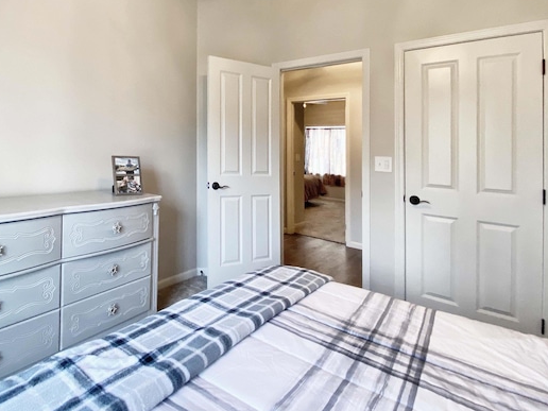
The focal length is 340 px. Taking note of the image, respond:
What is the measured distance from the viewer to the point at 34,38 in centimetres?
204

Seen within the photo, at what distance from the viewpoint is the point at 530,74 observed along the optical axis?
2206 millimetres

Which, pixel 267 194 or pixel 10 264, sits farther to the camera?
pixel 267 194

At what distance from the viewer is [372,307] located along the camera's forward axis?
132cm

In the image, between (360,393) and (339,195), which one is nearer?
(360,393)

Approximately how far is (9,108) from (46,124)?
22 cm

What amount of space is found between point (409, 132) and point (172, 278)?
2376 mm

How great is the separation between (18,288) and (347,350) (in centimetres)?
149

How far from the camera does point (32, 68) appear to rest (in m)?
2.04

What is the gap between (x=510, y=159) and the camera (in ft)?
7.55

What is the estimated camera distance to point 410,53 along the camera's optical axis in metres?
2.58

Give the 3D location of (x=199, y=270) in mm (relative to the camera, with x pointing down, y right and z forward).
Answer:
(651, -760, 3445)

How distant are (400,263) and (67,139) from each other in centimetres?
258

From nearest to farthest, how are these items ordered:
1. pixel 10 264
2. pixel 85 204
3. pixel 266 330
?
1. pixel 266 330
2. pixel 10 264
3. pixel 85 204

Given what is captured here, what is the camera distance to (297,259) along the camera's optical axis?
4148 millimetres

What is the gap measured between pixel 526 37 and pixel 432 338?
2117 millimetres

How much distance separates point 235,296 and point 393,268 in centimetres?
183

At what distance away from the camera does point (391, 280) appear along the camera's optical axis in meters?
2.79

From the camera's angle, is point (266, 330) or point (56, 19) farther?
point (56, 19)

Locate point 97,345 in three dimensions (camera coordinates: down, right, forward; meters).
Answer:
(0.39, -0.49, 0.94)

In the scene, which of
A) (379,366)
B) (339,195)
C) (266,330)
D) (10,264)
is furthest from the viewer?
(339,195)

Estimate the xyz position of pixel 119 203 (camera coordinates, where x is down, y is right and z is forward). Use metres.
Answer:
(-0.01, -0.89, 1.93)

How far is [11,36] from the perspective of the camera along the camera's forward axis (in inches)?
75.9
